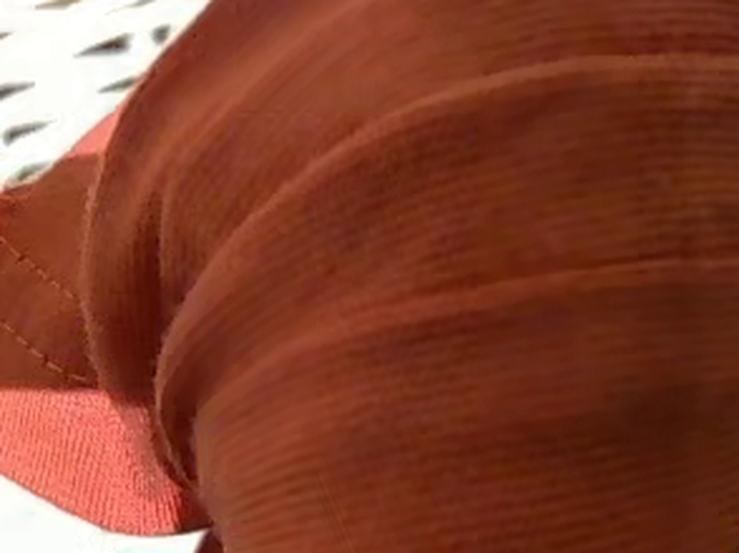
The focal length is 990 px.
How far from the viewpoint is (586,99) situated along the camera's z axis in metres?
0.065

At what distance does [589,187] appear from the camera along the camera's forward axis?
2.55 inches

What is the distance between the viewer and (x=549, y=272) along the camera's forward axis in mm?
64

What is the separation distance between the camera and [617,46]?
6.8 centimetres

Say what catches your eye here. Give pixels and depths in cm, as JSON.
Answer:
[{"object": "coral red garment", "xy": [491, 421], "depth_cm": 6.2}]
